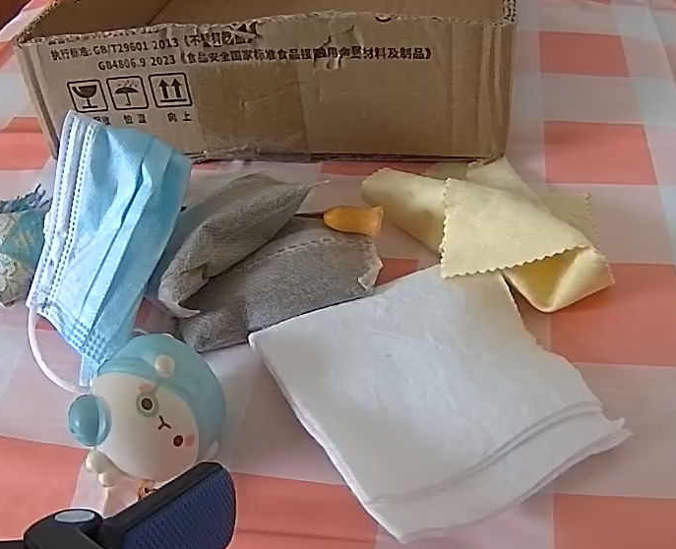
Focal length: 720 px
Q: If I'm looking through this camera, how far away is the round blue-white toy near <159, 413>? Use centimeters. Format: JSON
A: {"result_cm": 22.2}
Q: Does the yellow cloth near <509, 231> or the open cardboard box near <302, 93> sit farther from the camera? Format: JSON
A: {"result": "open cardboard box"}
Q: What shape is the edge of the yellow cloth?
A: Zigzag
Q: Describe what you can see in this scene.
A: A cardboard box stands at the back of a table with a pink and white checked cover. In front of it are a blue face mask, grey fabric packets, a small orange-handled item, a yellow cloth, a folded white cloth and a blue and white toy with a face. Part of a blue and black gripper shows at the bottom left.
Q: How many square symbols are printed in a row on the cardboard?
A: Three
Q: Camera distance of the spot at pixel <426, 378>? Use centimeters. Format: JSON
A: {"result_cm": 24.4}
